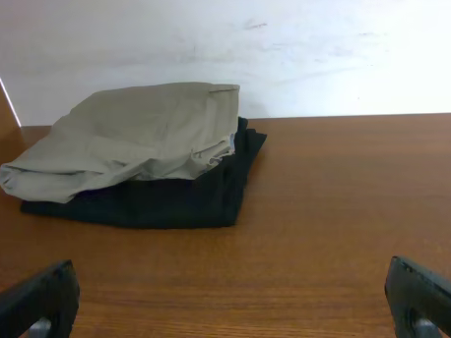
[request] Looking from the white cloth @ (147, 132) in the image, is the black garment @ (161, 203) up or down?
[reply] Down.
[request] Is the black garment @ (161, 203) to the right of the fingers?
[reply] No.
[request] If the robot moves its gripper to the right, does the gripper move away from the white cloth @ (147, 132)?
[reply] Yes.
